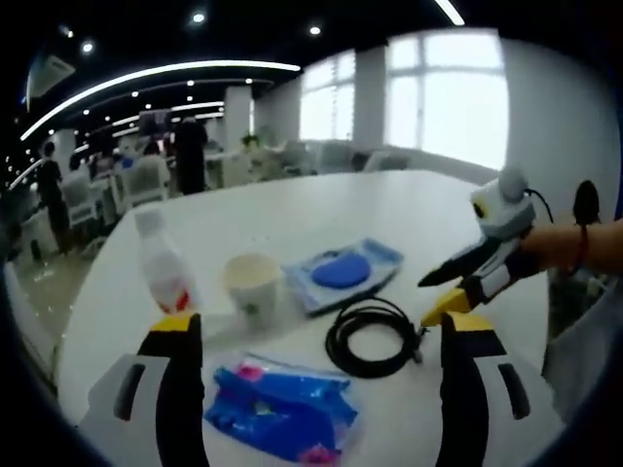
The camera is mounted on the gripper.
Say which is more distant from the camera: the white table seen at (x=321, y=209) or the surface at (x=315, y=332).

white table seen at (x=321, y=209)

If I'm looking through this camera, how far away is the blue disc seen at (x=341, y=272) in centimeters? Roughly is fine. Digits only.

34

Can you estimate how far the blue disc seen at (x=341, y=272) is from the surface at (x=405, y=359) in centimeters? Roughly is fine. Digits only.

18

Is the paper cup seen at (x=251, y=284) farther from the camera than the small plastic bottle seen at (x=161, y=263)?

Yes.

